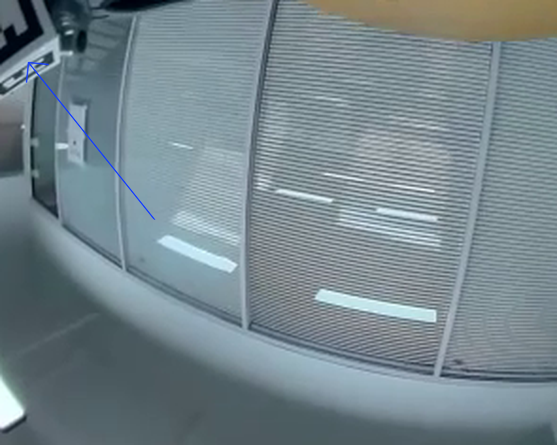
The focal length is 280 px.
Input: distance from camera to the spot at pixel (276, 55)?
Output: 129.9 cm.
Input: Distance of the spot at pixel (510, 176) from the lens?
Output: 93.5 cm.
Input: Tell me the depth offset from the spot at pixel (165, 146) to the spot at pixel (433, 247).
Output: -63.4 cm.
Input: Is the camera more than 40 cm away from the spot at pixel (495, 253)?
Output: Yes.
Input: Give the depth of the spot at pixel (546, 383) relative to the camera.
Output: 112.8 cm.
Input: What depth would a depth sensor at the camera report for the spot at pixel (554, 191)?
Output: 85.6 cm.
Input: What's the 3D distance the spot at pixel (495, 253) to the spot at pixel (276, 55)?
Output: 145.3 cm.
